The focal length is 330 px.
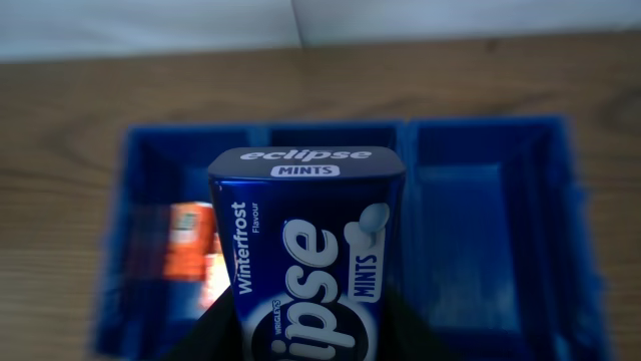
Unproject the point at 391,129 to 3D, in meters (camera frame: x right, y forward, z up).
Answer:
(0.049, 0.220, 0.036)

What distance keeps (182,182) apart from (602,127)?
1.210ft

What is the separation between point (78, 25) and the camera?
0.975 feet

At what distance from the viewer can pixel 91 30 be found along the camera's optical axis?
11.92 inches

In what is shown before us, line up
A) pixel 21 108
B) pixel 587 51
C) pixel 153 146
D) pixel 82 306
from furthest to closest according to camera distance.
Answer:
pixel 21 108
pixel 587 51
pixel 82 306
pixel 153 146

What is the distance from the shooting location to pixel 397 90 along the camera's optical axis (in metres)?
0.32

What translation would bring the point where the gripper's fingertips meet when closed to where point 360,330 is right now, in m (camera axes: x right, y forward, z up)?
(0.008, -0.036, 0.002)

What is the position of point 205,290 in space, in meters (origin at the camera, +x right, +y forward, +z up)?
(-0.090, 0.261, -0.085)

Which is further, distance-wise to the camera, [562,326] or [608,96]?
[608,96]

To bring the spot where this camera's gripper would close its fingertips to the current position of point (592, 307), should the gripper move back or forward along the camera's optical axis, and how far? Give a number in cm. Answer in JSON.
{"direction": "forward", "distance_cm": 8.2}

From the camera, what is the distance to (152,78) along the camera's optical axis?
1.123ft

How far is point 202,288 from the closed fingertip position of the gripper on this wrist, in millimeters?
195

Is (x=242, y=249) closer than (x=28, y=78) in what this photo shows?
Yes

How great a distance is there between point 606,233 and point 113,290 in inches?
14.45

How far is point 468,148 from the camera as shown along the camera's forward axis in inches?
9.82

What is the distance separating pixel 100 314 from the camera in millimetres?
195

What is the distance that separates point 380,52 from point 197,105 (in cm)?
19.1

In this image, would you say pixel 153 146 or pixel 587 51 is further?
pixel 587 51

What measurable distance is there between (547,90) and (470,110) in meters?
0.07

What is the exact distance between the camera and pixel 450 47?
0.32 meters

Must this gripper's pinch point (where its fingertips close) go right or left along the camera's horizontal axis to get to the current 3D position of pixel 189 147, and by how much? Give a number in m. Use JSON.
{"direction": "left", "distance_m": 0.098}

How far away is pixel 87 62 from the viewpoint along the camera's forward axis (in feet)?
1.16

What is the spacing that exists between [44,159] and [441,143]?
0.38 metres

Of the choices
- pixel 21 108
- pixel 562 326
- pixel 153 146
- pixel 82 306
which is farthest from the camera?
pixel 21 108

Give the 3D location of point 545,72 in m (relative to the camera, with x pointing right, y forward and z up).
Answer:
(0.213, 0.305, 0.104)

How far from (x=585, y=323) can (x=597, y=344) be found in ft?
0.04

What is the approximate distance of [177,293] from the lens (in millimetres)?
261
